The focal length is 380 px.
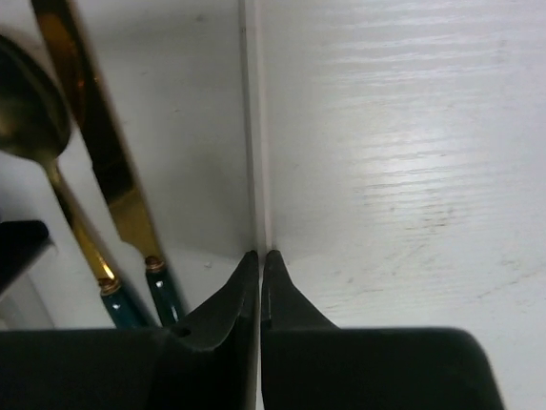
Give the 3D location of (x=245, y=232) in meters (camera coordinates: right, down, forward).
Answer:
(-0.011, 0.010, 0.145)

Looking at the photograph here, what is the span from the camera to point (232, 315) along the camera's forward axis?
8.4 centimetres

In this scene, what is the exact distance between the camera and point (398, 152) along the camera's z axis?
0.420 ft

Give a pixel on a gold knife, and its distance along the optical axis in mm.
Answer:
[96,142], 127 mm

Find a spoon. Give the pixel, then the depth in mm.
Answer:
(14, 113), 116 mm

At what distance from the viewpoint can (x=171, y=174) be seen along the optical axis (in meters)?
0.133

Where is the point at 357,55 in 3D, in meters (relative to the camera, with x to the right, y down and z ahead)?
(0.025, -0.045, 0.113)

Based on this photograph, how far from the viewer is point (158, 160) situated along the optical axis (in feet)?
0.429

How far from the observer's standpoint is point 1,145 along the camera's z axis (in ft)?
0.407

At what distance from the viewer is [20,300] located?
0.497ft

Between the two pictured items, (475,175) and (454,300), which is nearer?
(475,175)

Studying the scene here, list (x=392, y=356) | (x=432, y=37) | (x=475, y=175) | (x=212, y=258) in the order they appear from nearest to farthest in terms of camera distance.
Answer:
(x=392, y=356) < (x=432, y=37) < (x=475, y=175) < (x=212, y=258)

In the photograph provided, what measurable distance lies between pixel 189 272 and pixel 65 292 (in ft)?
0.187

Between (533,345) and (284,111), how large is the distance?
16.4cm

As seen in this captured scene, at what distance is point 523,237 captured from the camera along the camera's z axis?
0.144 meters

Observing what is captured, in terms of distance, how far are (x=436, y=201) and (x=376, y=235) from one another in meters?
0.025

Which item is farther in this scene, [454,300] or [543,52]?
[454,300]

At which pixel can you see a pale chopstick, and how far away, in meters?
(259,124), 0.124 meters

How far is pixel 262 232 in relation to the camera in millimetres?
145
